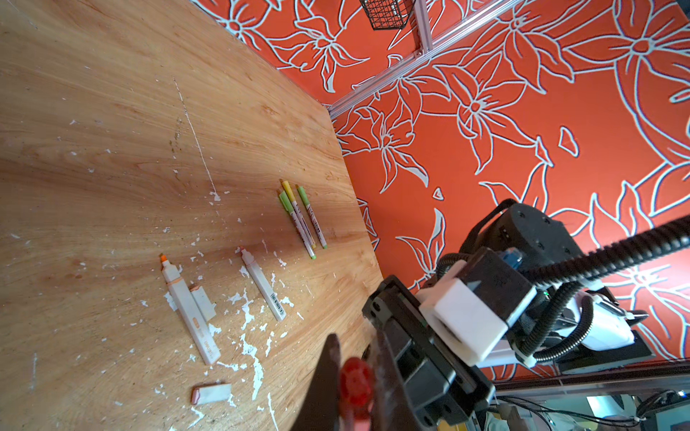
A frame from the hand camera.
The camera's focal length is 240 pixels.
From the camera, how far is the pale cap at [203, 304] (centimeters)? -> ~27.4 cm
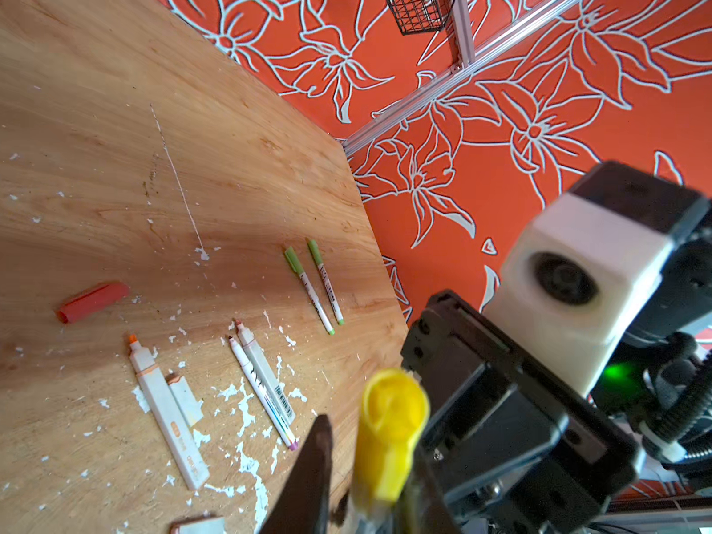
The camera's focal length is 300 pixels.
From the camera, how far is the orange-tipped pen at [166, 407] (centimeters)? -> ~23.1 cm
